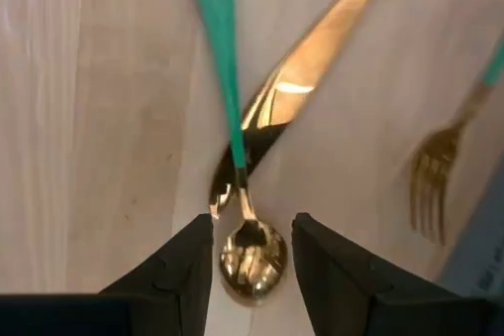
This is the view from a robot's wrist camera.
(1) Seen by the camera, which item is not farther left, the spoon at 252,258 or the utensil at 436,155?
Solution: The utensil
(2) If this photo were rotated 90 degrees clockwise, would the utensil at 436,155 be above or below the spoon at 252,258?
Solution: Below
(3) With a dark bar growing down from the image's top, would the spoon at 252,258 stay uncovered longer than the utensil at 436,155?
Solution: Yes
